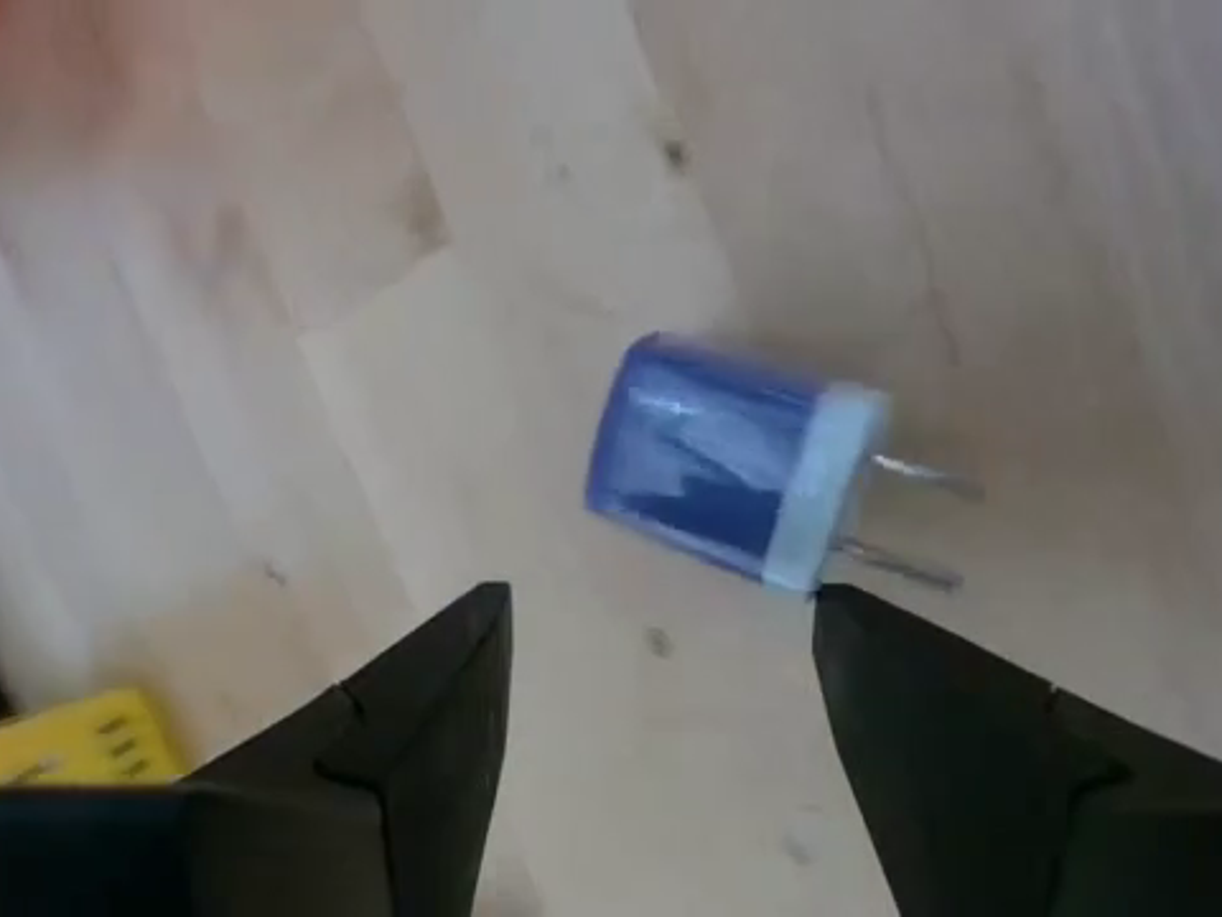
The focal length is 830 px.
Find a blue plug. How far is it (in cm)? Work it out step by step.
Position in the image: (744, 497)
Edge pixels: (757, 583), (811, 376)
Apparent size = √((811 − 757)² + (583 − 376)²) = 214 px
True size ≈ 2.7 cm
Depth = focal length × true size / apparent size = 830 × 2.7 / 214 = 10.5 cm
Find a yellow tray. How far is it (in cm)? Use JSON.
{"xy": [67, 739], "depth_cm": 22.1}
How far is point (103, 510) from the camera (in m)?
0.23
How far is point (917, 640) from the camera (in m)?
0.09
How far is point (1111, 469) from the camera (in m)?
0.11
